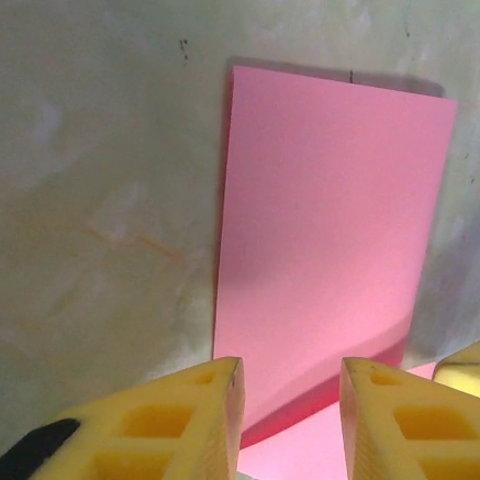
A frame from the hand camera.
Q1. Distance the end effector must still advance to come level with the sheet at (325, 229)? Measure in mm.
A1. Around 41 mm forward.

